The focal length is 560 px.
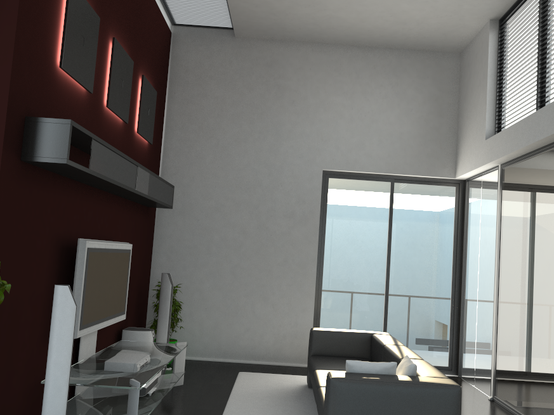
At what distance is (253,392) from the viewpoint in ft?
19.5

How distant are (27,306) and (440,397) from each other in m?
2.95

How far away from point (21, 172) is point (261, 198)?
13.9 feet

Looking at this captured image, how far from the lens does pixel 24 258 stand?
3.94 m

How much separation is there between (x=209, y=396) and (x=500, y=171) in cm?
411

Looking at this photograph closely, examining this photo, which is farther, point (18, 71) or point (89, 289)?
point (89, 289)

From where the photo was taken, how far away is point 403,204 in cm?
787

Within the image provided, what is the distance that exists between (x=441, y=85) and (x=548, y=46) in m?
2.42

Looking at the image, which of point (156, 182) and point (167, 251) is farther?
point (167, 251)

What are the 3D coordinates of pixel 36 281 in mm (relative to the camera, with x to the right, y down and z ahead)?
(-1754, 542, 4160)

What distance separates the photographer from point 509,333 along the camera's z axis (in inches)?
234

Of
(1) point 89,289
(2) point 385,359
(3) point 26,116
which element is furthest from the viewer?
(2) point 385,359

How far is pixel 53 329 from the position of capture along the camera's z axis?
3.83 metres

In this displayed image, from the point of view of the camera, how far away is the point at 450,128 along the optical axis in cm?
783

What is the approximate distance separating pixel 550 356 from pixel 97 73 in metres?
4.83

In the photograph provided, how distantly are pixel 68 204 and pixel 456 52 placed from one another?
5.76 m

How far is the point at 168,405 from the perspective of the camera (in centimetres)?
529

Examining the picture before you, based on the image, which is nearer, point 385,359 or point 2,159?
point 2,159

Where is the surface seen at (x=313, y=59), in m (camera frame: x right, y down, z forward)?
(0.51, -2.09, 7.93)

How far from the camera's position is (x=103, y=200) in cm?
552

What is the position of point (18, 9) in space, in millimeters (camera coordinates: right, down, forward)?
(-1642, -1264, 3630)

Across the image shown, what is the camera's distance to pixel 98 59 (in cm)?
512

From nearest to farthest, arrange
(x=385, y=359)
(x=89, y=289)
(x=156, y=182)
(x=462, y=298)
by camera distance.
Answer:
(x=89, y=289)
(x=385, y=359)
(x=156, y=182)
(x=462, y=298)
